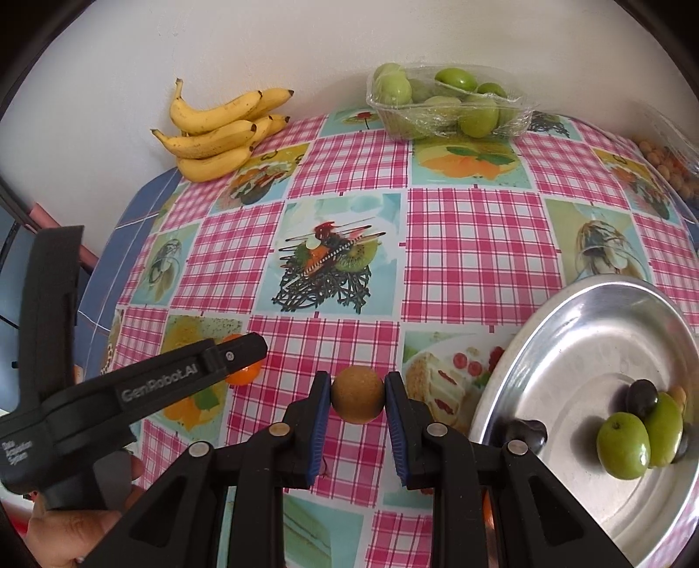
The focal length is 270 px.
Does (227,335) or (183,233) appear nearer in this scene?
(227,335)

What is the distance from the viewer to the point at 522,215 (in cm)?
18.3

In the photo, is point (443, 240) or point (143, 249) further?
point (143, 249)

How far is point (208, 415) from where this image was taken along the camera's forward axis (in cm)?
18.9

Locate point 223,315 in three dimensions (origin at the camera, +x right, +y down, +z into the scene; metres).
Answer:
(-0.119, 0.007, 0.224)

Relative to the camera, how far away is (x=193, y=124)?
27.4 cm

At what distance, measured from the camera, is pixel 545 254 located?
0.166 metres

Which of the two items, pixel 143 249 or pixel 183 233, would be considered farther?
pixel 143 249

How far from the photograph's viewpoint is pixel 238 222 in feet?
0.883

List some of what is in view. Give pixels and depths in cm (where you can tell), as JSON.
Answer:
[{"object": "tray", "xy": [581, 315], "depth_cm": 12.8}, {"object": "brown fruit", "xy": [357, 394], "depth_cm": 11.2}, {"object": "green fruits", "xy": [638, 433]}]

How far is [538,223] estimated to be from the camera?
0.177m

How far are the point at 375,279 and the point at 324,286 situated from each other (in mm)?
40

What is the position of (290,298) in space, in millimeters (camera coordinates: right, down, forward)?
(-51, -8, 211)

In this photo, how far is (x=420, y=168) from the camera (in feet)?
0.750

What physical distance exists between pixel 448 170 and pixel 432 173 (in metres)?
0.016

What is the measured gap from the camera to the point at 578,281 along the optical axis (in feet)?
0.397

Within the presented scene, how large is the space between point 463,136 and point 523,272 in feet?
0.593

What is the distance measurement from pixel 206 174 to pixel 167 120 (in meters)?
0.230
